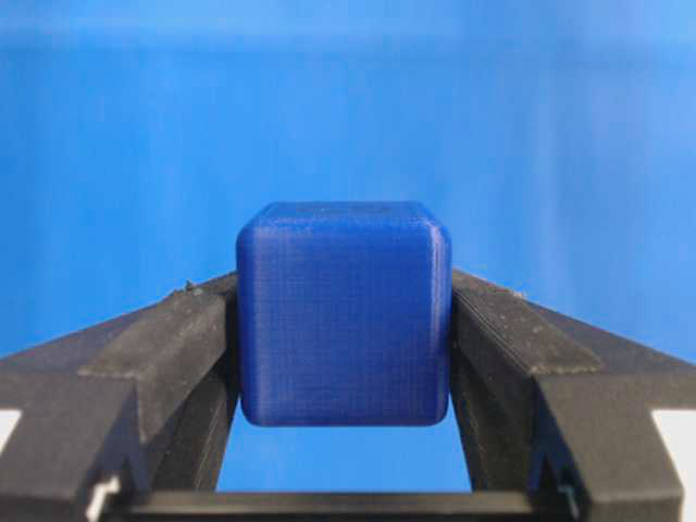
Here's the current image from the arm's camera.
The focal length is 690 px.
[request] What's nearer the camera in this picture, the small dark-blue cube @ (345, 311) or the point at (603, 163)?
[reply] the small dark-blue cube @ (345, 311)
[request] How much farther off is the point at (654, 220) than the point at (497, 355)? Use cm.
[reply] Looks like 27.8 cm.
[request] Based on this photo, what's the distance between the small dark-blue cube @ (345, 311) and the point at (41, 419)? Use cm.
[reply] About 5.9 cm apart.
